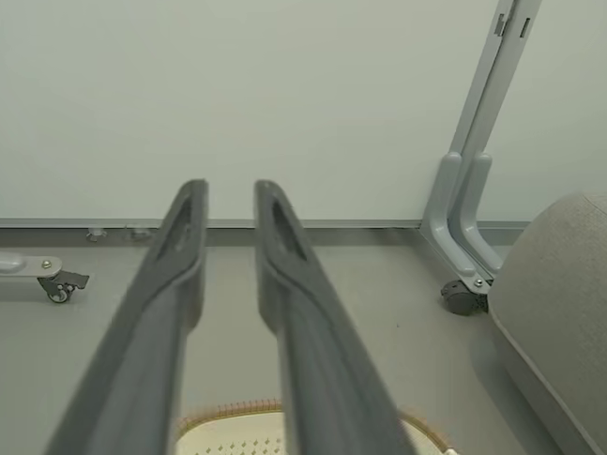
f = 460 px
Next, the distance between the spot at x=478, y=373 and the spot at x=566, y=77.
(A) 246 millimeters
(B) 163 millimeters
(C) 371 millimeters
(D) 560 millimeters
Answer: (D) 560 millimeters
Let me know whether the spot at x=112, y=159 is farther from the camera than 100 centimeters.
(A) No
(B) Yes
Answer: (A) No
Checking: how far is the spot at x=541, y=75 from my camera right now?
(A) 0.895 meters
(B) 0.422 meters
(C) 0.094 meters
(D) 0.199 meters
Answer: (A) 0.895 meters
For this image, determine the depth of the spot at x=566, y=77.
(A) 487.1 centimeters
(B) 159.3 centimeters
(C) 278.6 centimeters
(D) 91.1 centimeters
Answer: (D) 91.1 centimeters
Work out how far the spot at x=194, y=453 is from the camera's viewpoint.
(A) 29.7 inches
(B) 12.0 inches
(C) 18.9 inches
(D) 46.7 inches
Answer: (C) 18.9 inches
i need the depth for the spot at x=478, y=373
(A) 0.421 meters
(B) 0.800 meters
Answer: (B) 0.800 meters
